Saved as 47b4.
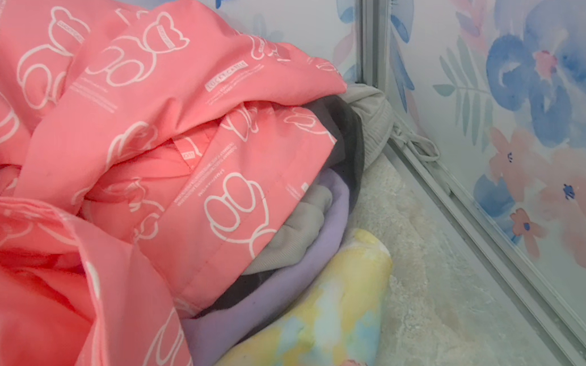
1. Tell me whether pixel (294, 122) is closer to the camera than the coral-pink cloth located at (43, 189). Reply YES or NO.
NO.
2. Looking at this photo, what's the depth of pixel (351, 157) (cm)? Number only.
34.2
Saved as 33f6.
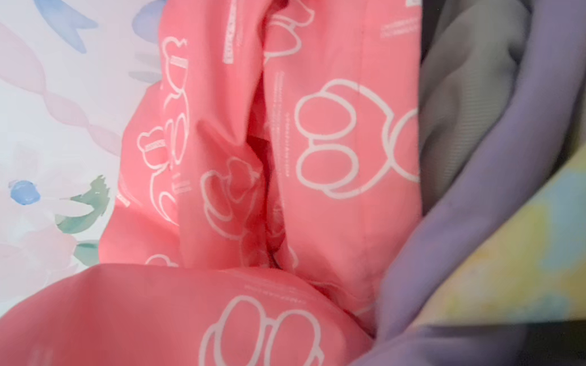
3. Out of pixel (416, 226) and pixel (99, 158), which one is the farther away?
pixel (99, 158)
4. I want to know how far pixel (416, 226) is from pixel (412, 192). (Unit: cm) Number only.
1.2
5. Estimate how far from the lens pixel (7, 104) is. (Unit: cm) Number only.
39.4
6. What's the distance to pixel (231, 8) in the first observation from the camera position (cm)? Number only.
48.7
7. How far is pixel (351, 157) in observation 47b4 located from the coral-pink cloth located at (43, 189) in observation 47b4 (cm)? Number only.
22.5
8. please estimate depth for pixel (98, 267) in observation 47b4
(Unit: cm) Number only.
13.9
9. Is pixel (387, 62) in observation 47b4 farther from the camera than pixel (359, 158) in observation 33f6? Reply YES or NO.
YES.
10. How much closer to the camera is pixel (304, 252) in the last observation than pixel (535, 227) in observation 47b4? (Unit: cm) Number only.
19.1
